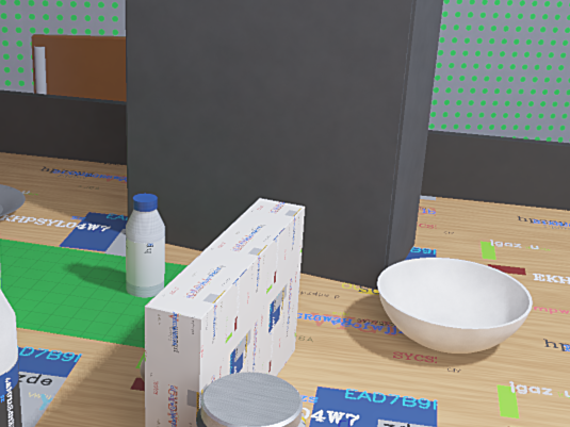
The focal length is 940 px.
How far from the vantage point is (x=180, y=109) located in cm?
127.0

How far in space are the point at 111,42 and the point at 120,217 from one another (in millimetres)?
1221

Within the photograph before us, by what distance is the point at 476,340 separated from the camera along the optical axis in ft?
3.483

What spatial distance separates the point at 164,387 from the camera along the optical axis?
82.9 centimetres

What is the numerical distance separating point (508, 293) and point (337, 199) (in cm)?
24.7

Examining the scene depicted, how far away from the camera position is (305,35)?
1171mm

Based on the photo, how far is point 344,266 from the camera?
1.264 meters

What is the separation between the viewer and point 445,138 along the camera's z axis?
1546mm

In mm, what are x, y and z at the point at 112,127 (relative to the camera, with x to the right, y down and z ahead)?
(-298, -149, 1623)

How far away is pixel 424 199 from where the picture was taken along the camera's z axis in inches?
61.91

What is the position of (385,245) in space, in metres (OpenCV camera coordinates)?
(0.130, 0.042, 1.231)

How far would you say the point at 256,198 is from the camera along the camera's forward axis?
1.276 meters

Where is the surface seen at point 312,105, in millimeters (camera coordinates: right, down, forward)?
(35, -137, 1200)

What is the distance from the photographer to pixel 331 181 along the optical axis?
1.227 metres

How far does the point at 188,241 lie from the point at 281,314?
35.2cm
